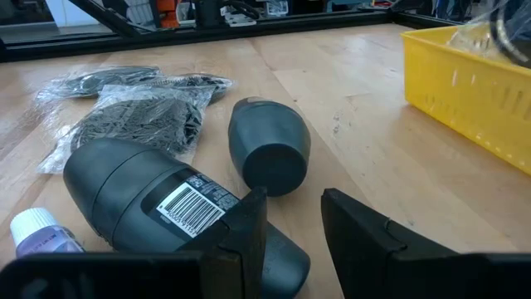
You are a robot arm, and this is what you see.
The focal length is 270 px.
[request] Which side should I shove the yellow bin near (470, 90) from, left or right, so it slides out of the frame across the closer side edge?
[reply] left
[request] Suppose a fan blew on the yellow bin near (470, 90) from the side that faces the centre of the picture. Which way would it get pushed, left or right?
[reply] right
